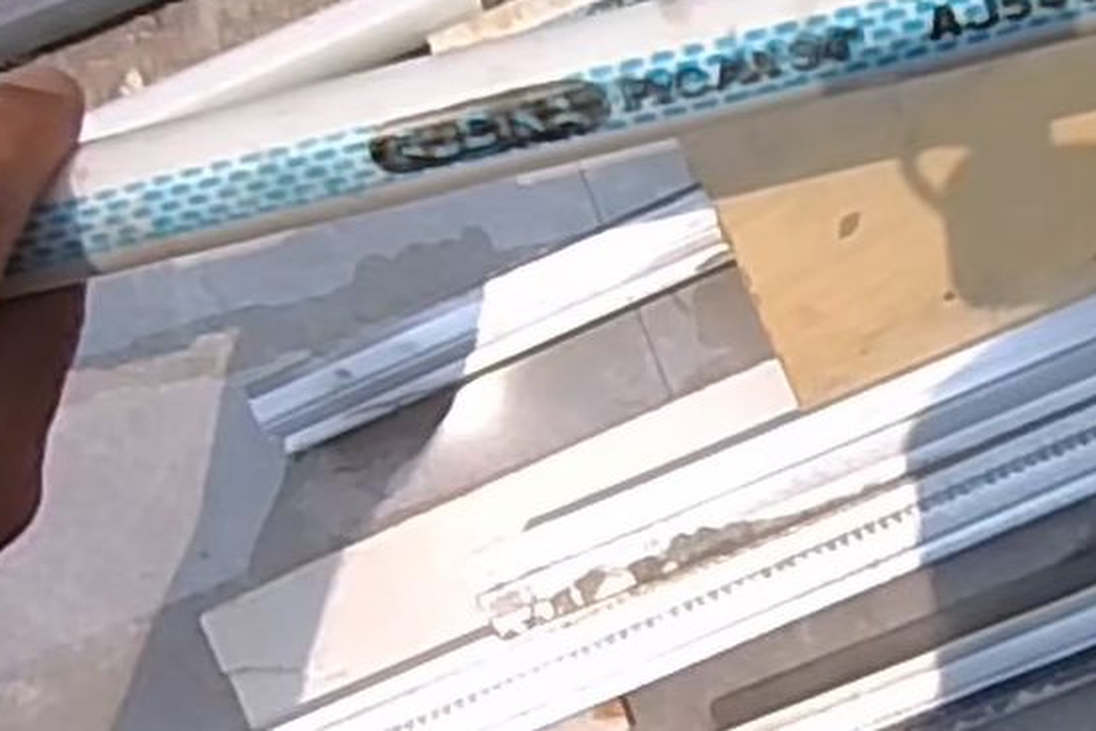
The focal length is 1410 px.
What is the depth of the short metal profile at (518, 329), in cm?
48.7
